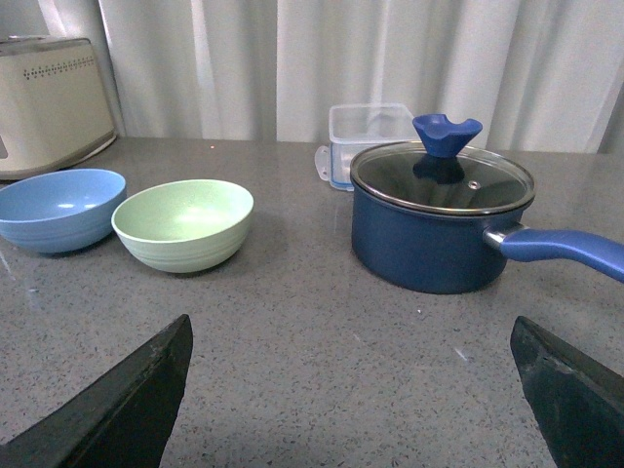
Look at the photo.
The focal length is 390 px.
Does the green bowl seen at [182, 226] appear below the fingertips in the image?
no
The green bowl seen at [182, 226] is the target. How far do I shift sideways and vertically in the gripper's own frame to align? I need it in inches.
6.2 inches left and 5.5 inches down
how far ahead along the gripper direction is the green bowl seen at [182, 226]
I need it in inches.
12.3 inches
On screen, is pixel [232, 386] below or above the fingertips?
below
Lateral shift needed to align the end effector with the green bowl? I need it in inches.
6.2 inches left
